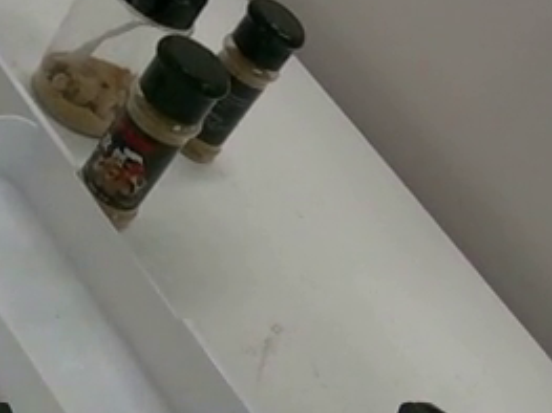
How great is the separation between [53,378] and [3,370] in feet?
0.11

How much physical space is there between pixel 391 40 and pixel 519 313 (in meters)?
0.28

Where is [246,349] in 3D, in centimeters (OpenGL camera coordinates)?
(-1.6, -8.0, -45.0)

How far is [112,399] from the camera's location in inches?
14.17

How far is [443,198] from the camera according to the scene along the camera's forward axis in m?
0.78

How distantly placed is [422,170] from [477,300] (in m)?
0.16

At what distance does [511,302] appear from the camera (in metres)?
0.75

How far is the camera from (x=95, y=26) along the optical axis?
1.516 ft

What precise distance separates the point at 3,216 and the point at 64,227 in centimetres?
3.0

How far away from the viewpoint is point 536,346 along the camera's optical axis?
0.68m

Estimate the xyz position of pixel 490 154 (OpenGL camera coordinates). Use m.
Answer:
(0.189, 0.044, -0.750)

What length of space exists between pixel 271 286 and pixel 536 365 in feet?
0.89

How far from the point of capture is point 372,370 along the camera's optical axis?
20.20 inches

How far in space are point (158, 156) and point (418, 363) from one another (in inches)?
9.50

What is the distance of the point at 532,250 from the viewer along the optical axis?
0.73 meters

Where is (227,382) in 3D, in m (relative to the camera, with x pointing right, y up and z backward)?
(-0.021, -0.078, -0.356)

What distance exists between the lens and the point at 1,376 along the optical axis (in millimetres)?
320

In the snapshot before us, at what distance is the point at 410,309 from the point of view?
594 mm

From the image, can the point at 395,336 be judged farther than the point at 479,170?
No
